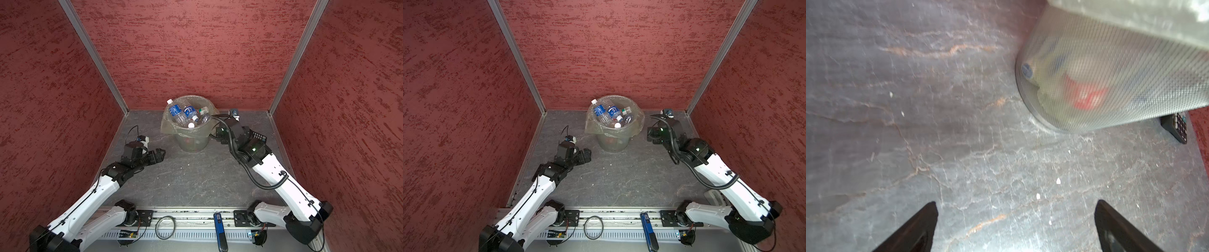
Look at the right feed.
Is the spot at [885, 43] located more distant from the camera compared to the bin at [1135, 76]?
yes
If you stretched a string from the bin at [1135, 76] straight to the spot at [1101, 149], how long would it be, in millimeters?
234
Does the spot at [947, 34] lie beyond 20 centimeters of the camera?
yes
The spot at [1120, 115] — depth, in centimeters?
19.4
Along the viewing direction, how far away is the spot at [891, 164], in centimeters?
20.7
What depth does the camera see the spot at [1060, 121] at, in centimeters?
26.3
